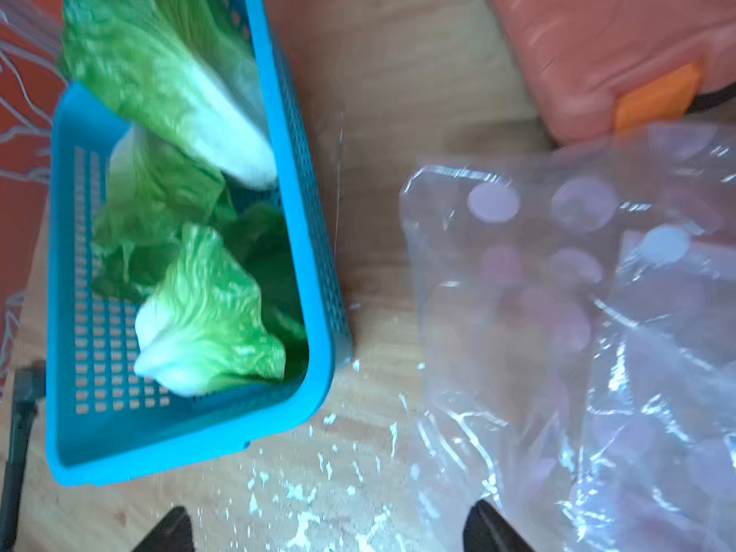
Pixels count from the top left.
Compared with the teal basket @ <123, 429>, the jaws are further to the right in the image.
The vertical direction in the picture that takes the teal basket @ <123, 429> to the cabbage @ <131, 30> is up.
Sideways direction for the cabbage @ <131, 30> to reach alignment with the gripper, in image terms: right.
